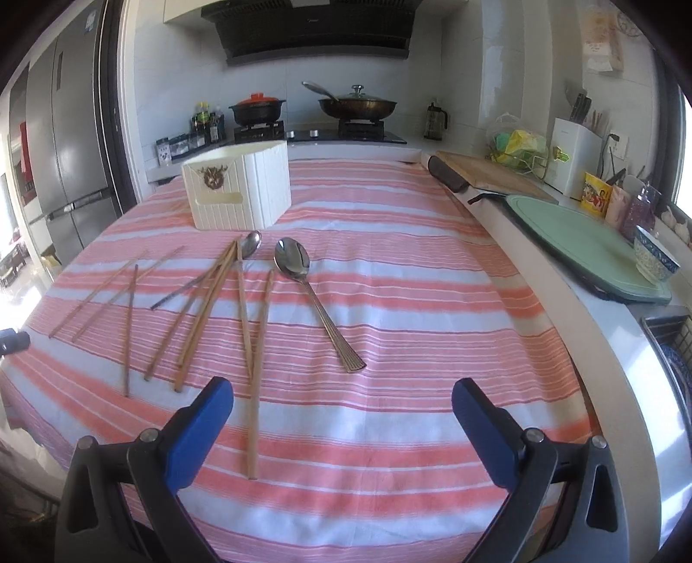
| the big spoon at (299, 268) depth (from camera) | 300 millimetres |
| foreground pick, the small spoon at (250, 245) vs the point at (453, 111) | the small spoon at (250, 245) |
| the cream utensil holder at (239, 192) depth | 353 millimetres |
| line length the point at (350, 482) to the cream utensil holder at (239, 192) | 382 millimetres |
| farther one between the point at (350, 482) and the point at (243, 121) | the point at (243, 121) |
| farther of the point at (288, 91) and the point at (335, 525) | the point at (288, 91) |
